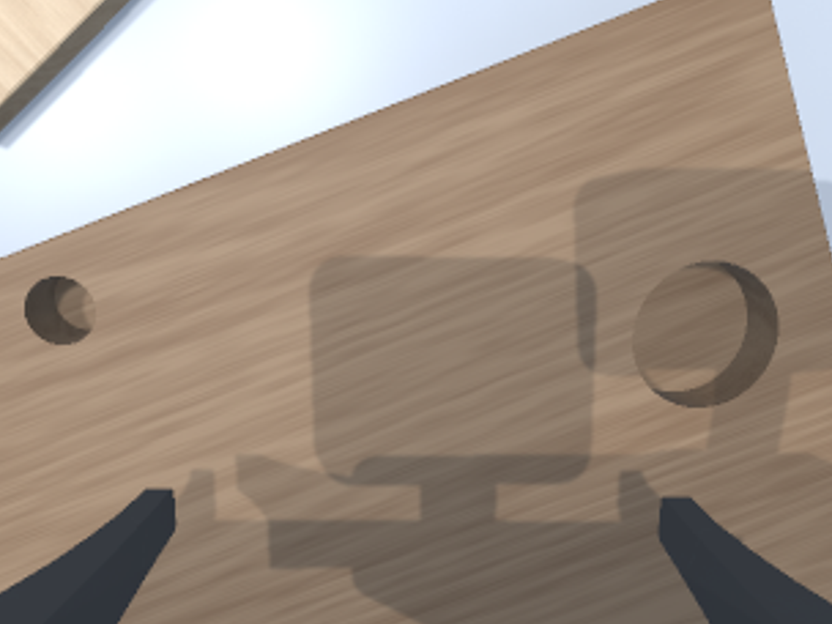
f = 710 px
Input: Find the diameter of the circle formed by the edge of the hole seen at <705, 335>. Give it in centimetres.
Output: 3.6 cm
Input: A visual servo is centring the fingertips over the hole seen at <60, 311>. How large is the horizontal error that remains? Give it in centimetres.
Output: 8.3 cm
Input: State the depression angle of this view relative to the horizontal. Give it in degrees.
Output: 78 degrees
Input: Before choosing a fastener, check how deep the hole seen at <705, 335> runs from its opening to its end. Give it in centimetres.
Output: 1.3 cm
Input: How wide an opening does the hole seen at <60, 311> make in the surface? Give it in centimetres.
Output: 1.6 cm
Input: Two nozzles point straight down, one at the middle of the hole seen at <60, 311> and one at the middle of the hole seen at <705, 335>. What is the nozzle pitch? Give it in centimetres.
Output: 14.8 cm
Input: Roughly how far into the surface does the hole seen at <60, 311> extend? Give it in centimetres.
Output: 1.7 cm
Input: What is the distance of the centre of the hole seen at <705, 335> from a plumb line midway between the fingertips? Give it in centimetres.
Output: 7.7 cm
